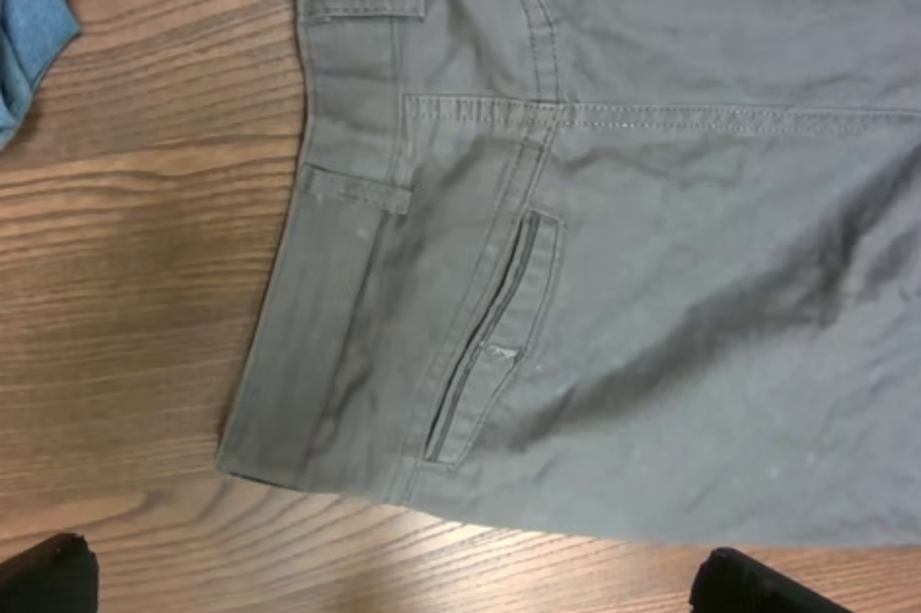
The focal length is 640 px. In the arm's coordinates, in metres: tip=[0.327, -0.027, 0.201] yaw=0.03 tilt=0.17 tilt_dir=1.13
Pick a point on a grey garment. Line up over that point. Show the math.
Grey garment: pixel (641, 325)
Where the gripper would land: (362, 285)
Error right in the image ≈ 0.138 m
Error up in the image ≈ -0.021 m
Image right, in the arm's axes = (cos(yaw), sin(yaw)) = (cos(0.03), sin(0.03)) = (1.000, 0.030)
Image up, in the arm's axes = (-sin(yaw), cos(yaw)) = (-0.030, 1.000)
Move = error right × image right + error up × image up = 0.138 × (1.000, 0.030) + (-0.021) × (-0.030, 1.000) = (0.139, -0.017) m
Target = tip + move = (0.327, -0.027) + (0.139, -0.017) = (0.466, -0.044) m
Length of the move = √(0.139² + (-0.017)²) = 0.140 m
Lined up before moving (within 0.02 m)? 0.140 ≥ 0.02, so no
